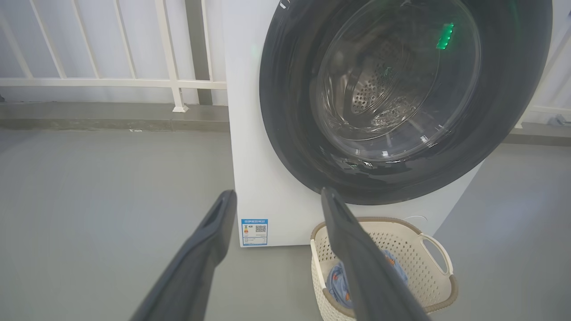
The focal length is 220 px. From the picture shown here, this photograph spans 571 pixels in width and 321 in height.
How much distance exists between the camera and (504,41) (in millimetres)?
325

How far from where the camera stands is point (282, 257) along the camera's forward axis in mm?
579

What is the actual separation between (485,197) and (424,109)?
68.9 centimetres

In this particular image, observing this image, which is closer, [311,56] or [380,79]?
[311,56]

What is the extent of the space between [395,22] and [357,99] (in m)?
0.142

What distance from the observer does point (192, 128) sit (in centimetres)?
107.5

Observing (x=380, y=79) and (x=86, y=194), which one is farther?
(x=86, y=194)

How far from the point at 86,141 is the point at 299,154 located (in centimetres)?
108.2

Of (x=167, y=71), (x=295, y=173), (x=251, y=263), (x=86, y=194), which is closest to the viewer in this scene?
(x=295, y=173)

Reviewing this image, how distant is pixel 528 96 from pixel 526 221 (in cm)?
69.0

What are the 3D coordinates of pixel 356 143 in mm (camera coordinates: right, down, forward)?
(151, -27, 466)

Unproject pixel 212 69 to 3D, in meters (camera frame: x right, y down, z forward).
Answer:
(-0.344, -0.414, 1.044)

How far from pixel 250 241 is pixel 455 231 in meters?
0.648

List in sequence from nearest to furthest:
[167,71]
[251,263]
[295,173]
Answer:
[295,173]
[251,263]
[167,71]

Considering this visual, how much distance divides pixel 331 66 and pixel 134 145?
0.953m

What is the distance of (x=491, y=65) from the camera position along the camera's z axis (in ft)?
1.143

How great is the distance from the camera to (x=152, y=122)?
3.404 ft

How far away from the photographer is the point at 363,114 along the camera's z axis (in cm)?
45.6

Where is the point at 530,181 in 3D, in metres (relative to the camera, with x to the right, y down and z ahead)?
(1.128, 0.116, 0.958)

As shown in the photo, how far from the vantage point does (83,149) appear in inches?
35.88

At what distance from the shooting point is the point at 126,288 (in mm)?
484

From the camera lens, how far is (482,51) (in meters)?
0.344

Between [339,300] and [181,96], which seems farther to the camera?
[181,96]
